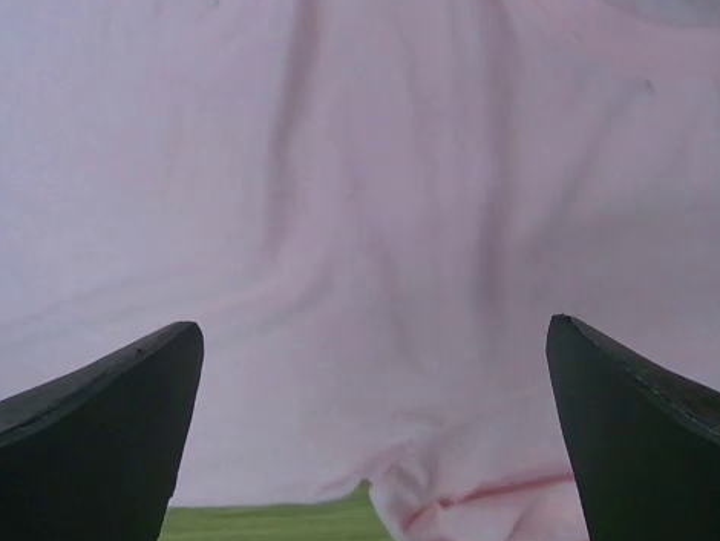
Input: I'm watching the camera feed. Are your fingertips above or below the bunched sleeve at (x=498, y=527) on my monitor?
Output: The fingertips appear above the bunched sleeve at (x=498, y=527) in the camera image.
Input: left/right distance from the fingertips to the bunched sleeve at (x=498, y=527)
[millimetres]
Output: Close to 53 millimetres to the right.
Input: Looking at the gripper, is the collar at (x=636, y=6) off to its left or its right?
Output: The answer is right.
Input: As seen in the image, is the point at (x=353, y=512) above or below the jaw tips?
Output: In the image, the point at (x=353, y=512) is below the jaw tips.
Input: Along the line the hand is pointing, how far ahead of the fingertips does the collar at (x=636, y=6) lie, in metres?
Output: 0.132 metres from the fingertips.
